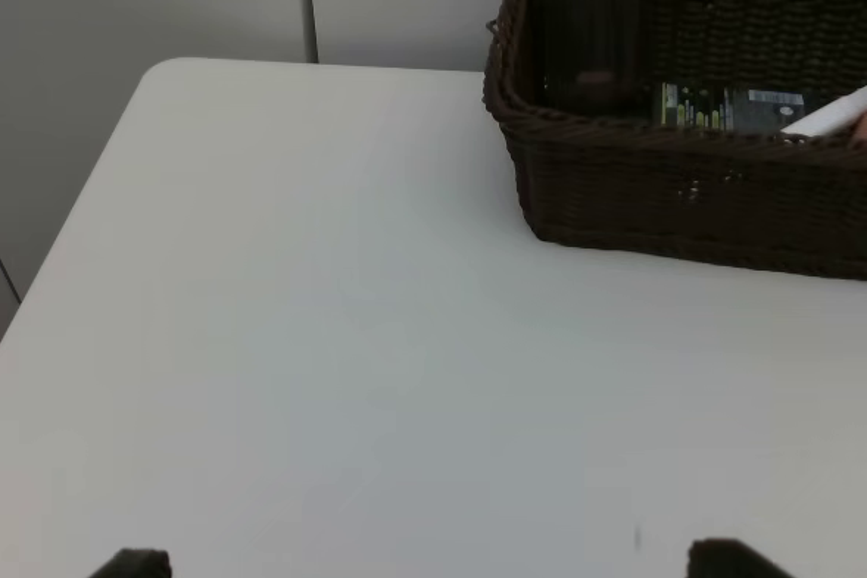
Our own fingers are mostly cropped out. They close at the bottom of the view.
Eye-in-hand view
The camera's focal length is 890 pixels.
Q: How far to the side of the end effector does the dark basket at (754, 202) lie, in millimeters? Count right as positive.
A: 184
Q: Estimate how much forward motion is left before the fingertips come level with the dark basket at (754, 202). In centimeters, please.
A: 36.8
